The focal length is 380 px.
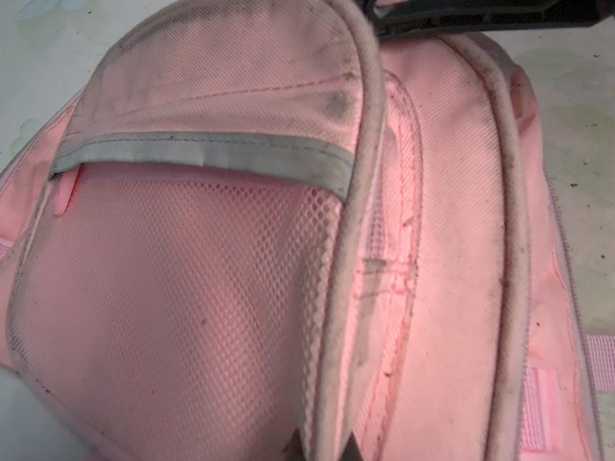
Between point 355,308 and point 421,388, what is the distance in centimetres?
3.5

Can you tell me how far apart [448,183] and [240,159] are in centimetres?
6.0

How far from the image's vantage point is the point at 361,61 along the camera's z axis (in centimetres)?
9.0

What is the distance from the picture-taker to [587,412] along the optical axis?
0.161m

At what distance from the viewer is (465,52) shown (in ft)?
0.396

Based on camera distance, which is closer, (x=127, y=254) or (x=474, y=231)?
(x=474, y=231)

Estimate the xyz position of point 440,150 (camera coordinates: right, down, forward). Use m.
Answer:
(0.040, -0.023, 0.113)

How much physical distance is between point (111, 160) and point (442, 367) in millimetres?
130

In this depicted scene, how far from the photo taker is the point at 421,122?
0.374 feet

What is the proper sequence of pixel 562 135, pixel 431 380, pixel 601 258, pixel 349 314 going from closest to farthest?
pixel 349 314 < pixel 431 380 < pixel 601 258 < pixel 562 135

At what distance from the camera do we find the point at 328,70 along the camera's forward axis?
9.5cm

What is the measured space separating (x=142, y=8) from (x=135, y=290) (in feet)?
1.107

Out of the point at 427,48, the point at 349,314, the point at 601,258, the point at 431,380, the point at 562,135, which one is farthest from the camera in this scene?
the point at 562,135

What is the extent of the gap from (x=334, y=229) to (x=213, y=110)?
0.056 metres

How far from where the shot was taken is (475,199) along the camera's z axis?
0.110 m

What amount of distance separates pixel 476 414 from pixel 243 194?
0.265 feet

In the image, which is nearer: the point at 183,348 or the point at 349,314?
the point at 349,314

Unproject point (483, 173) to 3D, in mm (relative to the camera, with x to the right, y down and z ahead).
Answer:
(53, -16, 112)

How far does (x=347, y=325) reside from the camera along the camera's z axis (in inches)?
3.06

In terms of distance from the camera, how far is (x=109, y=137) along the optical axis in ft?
0.472

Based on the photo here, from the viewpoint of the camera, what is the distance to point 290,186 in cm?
9.0

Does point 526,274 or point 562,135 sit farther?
point 562,135

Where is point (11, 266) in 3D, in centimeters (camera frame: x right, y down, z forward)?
(-14.5, 1.6, 19.5)
